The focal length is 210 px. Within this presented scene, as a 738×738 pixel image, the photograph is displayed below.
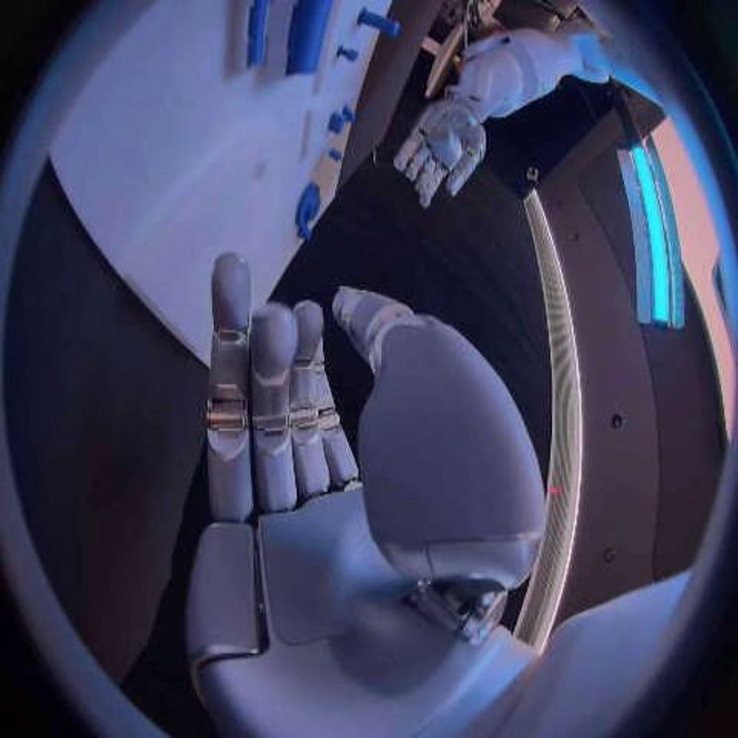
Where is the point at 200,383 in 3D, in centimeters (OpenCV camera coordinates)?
(-20.5, 1.6, 20.9)

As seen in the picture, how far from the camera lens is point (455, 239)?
42.30 inches

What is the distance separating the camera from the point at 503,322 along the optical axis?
3.803 feet

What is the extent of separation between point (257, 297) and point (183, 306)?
0.492ft

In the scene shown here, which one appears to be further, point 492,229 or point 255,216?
point 492,229

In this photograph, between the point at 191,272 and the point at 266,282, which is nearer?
the point at 191,272

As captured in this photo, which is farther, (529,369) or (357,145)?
(529,369)

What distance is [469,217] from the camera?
1.21 m

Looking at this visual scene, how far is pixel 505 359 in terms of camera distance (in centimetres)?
111.0

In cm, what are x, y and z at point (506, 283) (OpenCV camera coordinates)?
(106.0, -50.0, 126.5)

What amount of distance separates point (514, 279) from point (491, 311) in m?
0.57

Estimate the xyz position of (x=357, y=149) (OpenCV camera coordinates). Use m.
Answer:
(-0.016, -0.415, 0.384)

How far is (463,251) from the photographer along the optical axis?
1.09m

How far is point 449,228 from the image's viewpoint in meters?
1.07

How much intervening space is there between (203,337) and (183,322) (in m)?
0.04

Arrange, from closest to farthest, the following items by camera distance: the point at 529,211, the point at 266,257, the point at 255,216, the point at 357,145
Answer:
1. the point at 255,216
2. the point at 266,257
3. the point at 357,145
4. the point at 529,211

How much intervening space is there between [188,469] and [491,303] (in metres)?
1.46

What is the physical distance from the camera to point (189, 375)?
7.25 inches

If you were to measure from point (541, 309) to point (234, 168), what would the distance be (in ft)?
7.72

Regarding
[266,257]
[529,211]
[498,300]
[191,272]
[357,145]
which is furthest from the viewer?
[529,211]

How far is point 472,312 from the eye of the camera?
102.8cm

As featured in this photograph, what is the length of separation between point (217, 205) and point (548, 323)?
246.1cm

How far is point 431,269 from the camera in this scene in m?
0.93
